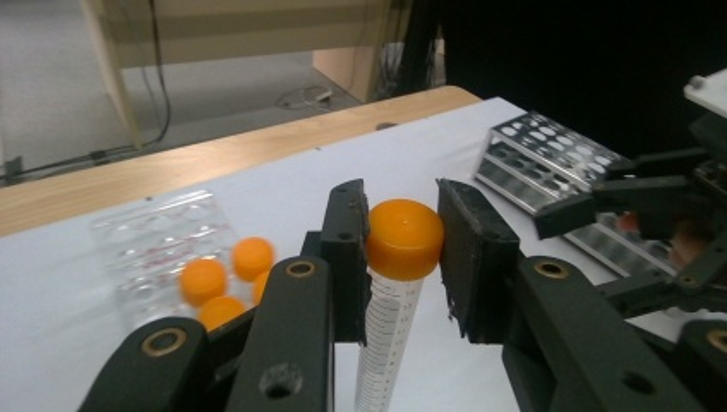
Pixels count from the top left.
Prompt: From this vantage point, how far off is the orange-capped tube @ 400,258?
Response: 9.8 centimeters

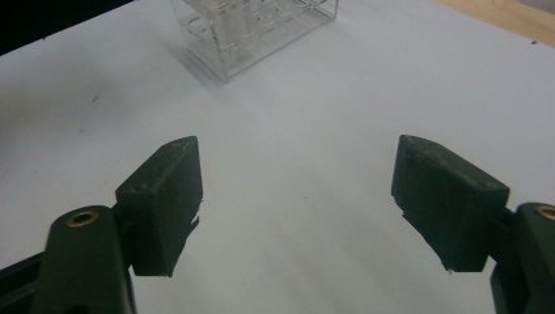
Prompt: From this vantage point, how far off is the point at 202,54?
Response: 29.8 centimeters

